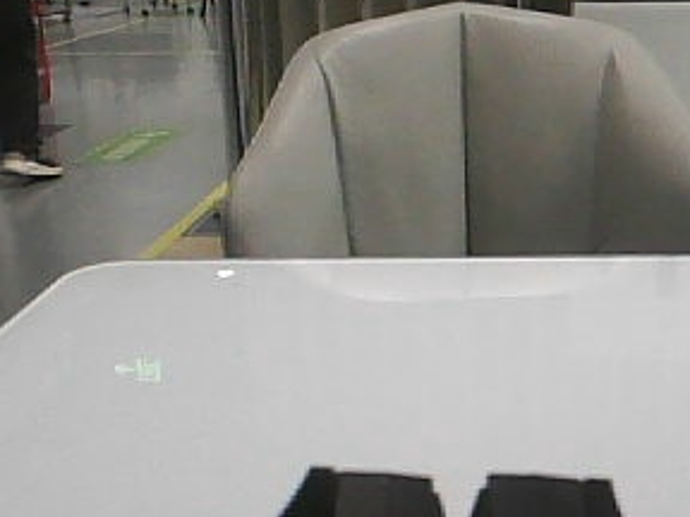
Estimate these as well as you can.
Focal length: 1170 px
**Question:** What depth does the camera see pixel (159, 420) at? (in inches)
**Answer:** 25.8

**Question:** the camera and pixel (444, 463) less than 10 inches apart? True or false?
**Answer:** false

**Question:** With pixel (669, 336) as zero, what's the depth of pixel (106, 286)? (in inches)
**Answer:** 6.4

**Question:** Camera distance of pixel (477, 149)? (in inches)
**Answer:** 46.7

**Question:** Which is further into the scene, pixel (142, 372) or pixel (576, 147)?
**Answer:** pixel (576, 147)

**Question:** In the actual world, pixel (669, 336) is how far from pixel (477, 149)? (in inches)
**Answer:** 19.3

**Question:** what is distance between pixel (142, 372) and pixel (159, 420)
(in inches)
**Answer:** 3.0

